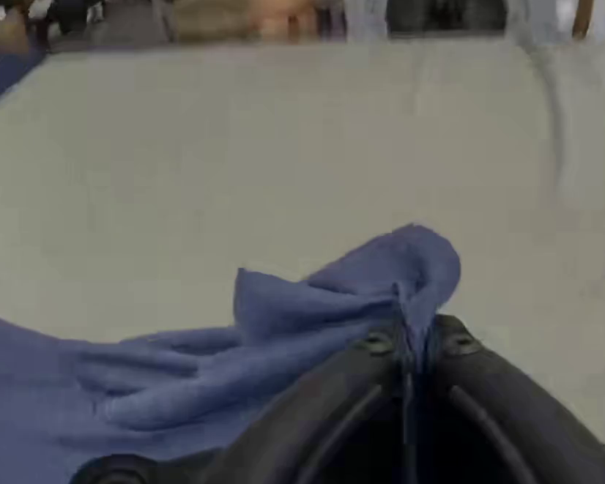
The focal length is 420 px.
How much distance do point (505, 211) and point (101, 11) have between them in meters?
3.91

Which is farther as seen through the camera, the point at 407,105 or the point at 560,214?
the point at 407,105

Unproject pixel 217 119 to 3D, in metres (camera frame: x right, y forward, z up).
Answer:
(-0.130, 0.599, 0.173)

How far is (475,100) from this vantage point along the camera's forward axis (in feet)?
1.69

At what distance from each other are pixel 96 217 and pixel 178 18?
4.139 feet

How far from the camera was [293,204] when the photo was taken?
45.3 centimetres

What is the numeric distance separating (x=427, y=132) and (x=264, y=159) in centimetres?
20.7

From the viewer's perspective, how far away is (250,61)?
2.401 feet

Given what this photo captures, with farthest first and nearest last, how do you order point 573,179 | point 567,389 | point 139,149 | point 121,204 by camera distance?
point 139,149, point 121,204, point 573,179, point 567,389

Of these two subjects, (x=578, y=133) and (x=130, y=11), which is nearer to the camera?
(x=578, y=133)

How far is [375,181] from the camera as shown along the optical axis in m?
0.45

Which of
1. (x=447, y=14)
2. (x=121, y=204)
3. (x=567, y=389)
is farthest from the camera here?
(x=447, y=14)

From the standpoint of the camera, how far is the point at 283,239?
1.394 feet

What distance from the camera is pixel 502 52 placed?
23.38 inches

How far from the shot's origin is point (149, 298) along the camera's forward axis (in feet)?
1.34

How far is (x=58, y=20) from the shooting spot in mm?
2880

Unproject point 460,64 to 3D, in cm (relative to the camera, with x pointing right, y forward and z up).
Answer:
(24.8, 58.8, 28.2)

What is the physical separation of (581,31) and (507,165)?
86.4 cm

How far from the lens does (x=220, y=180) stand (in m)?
0.51

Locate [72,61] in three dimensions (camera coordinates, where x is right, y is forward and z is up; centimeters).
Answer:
(-62.1, 92.8, 40.8)

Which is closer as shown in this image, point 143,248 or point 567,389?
point 567,389

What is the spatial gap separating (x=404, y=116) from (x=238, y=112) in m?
0.25

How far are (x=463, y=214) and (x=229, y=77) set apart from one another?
1.621ft
